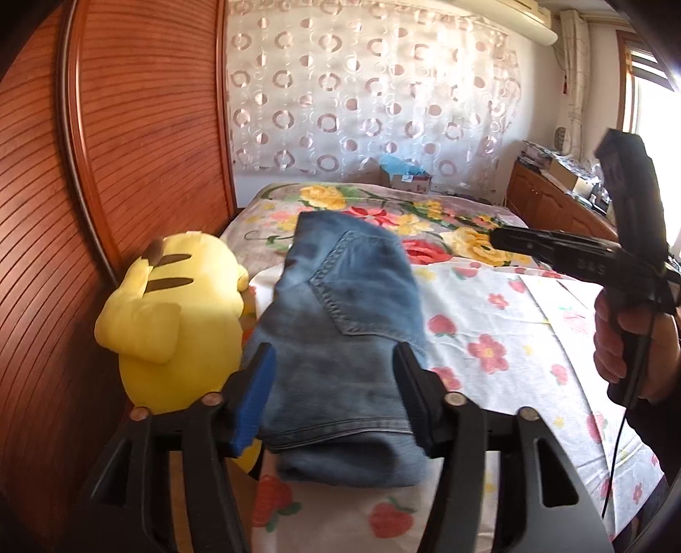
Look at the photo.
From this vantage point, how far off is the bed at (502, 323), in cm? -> 28.8 cm
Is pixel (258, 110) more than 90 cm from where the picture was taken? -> yes
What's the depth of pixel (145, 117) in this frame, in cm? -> 40.9 cm
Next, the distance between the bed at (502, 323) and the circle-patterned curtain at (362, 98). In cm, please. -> 179.6 cm
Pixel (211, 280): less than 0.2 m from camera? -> no
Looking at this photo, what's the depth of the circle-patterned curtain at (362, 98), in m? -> 1.471 m
